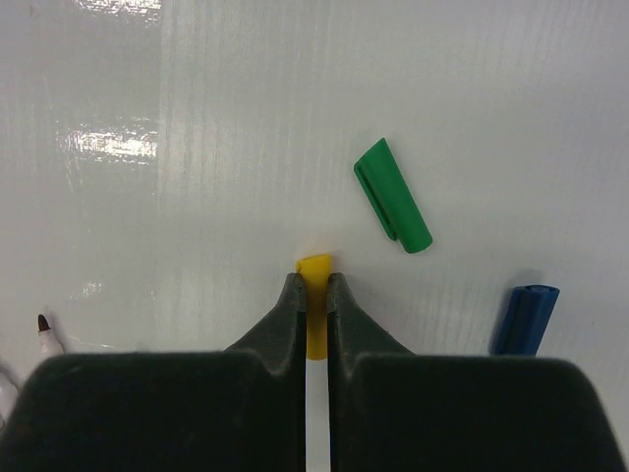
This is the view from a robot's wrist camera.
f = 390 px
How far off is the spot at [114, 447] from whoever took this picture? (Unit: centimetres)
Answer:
3.0 centimetres
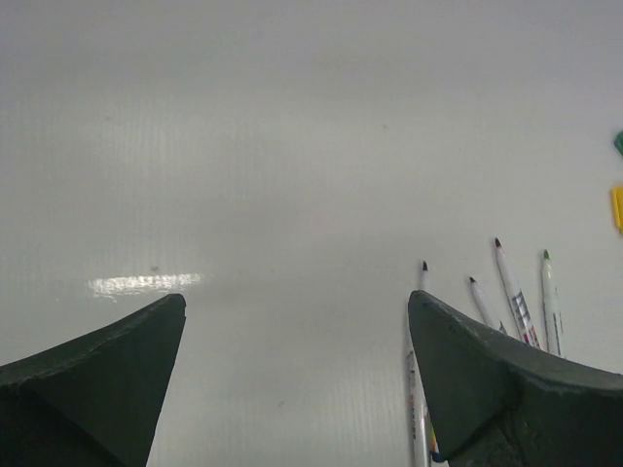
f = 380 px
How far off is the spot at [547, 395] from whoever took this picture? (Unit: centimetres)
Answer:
6.1 centimetres
